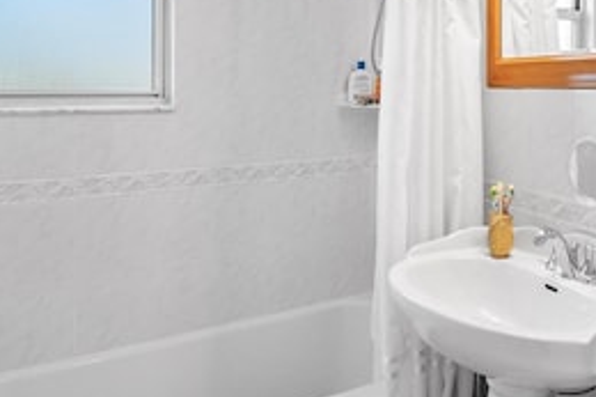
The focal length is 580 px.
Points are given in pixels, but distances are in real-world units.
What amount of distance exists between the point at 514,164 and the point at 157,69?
1.31 meters

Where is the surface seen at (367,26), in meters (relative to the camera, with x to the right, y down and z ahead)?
(0.29, -0.70, 2.30)

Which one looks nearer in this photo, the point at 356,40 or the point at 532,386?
the point at 532,386

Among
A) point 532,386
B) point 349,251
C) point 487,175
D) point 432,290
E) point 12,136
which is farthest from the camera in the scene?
point 349,251

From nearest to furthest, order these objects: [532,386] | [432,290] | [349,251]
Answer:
[532,386] → [432,290] → [349,251]

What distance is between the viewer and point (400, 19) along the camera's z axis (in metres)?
1.54

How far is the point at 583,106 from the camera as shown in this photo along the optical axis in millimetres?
1319

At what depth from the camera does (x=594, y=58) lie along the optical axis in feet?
4.13

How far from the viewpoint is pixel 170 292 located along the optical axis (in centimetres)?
227

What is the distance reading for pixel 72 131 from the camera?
6.85 ft

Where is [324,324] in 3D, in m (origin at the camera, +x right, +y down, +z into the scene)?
(0.14, 0.47, 2.45)

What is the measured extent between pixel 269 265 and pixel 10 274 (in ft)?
2.61

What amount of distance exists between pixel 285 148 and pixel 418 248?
36.0 inches

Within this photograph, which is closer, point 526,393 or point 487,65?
point 526,393

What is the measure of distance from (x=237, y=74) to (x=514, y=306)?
1296 millimetres

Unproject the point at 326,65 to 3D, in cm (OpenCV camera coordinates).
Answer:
(12, -53, 229)

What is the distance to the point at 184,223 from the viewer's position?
2241mm

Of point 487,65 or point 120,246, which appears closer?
point 487,65

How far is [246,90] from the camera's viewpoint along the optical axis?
7.25 ft

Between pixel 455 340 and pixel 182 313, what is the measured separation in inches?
52.6

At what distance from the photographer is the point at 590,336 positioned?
1.00 meters

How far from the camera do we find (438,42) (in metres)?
1.54

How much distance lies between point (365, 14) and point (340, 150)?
1.84 feet
